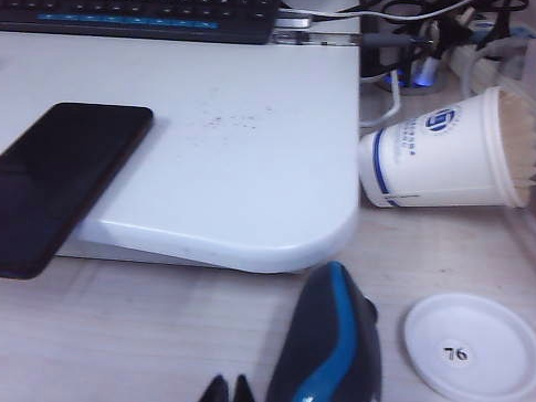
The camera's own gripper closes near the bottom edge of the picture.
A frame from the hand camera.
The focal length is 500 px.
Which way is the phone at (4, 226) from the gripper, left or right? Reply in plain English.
For the phone at (4, 226), it's left.
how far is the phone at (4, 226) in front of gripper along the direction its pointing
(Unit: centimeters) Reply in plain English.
Estimated 14.0 centimetres.
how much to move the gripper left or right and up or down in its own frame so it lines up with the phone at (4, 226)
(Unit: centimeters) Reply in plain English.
Go 13.2 centimetres to the left and 6.7 centimetres down.
